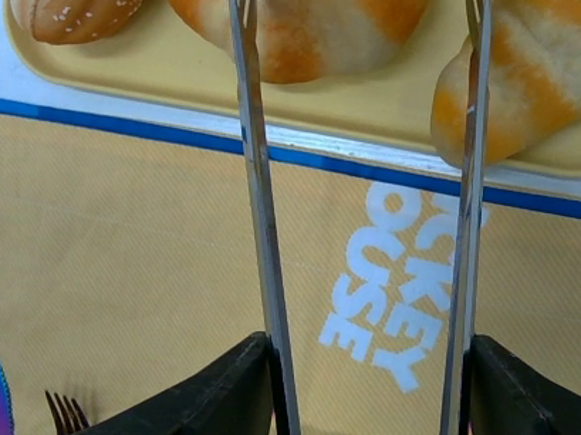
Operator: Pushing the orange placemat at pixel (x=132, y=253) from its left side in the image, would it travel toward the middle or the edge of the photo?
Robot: the middle
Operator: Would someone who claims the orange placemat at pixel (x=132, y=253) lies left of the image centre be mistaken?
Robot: no
